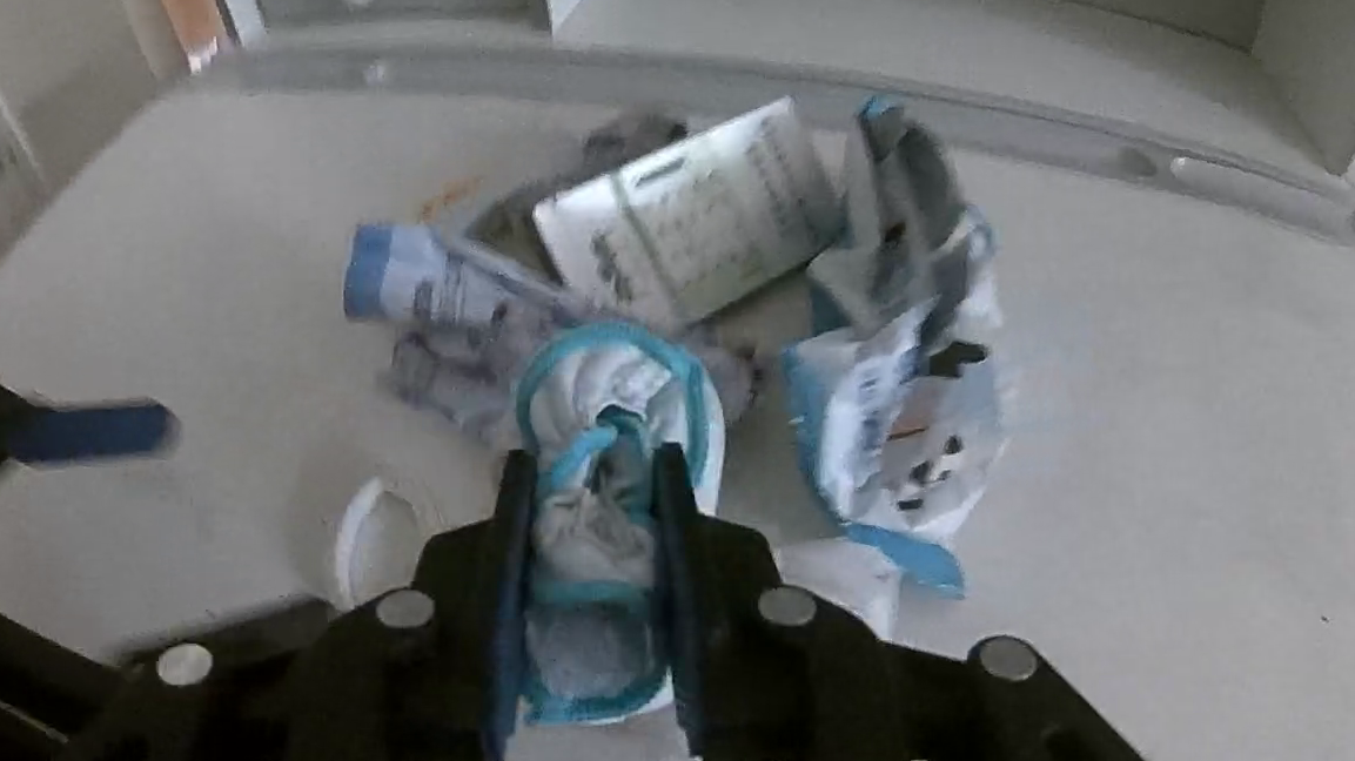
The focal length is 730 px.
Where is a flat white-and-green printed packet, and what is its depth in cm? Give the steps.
Pixel: (698, 223)
Endpoints: (660, 150), (729, 305)
Apparent size = sqrt((729 - 660)**2 + (305 - 150)**2) = 170 px
True size ~ 5.5 cm
Depth = focal length * true size / apparent size = 730 * 5.5 / 170 = 23.6 cm
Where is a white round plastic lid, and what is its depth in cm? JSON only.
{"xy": [369, 529], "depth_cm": 20.0}
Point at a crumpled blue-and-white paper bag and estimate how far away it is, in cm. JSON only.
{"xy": [879, 415], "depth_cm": 15.3}
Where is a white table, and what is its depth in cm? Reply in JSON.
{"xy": [1180, 587], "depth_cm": 14.4}
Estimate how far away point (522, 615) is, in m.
0.091
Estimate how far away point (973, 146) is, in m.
0.286
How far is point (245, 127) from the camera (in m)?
0.376
